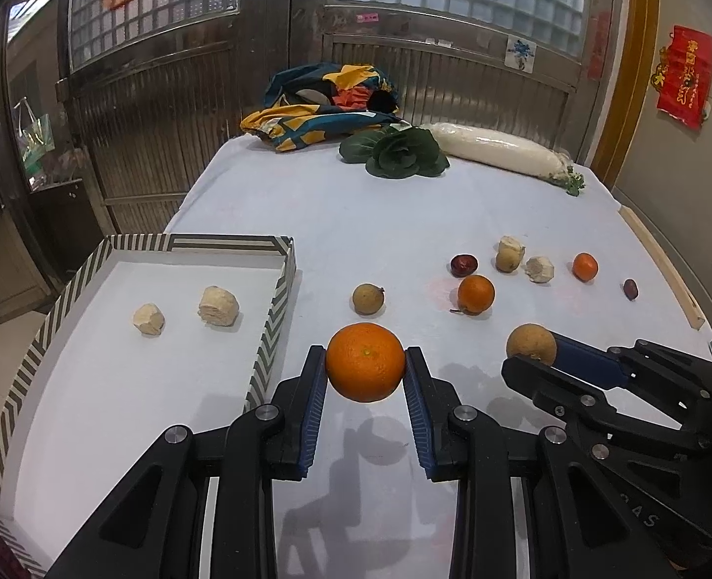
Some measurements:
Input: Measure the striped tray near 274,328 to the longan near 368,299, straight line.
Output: 7.5 centimeters
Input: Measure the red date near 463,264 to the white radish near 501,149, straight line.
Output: 34.2 centimeters
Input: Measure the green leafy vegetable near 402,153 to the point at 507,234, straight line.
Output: 20.8 centimeters
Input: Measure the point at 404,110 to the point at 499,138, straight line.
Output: 27.0 centimeters
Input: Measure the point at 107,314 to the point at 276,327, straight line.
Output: 18.4 centimeters
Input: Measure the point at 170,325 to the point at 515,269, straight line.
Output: 34.0 centimeters
